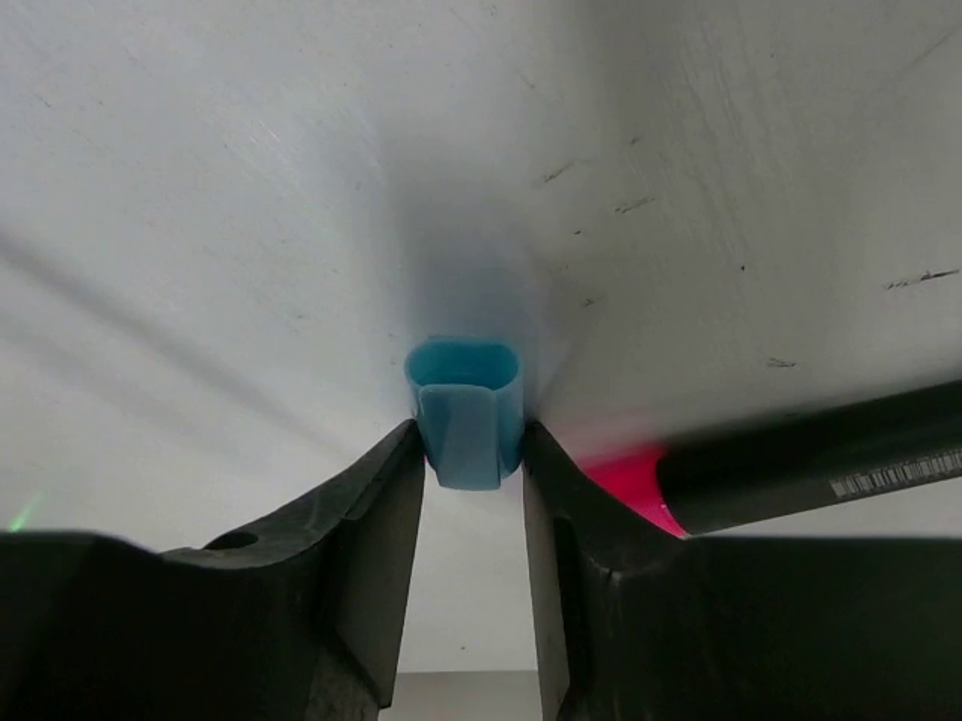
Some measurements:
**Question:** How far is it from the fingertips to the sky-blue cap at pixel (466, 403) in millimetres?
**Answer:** 33 millimetres

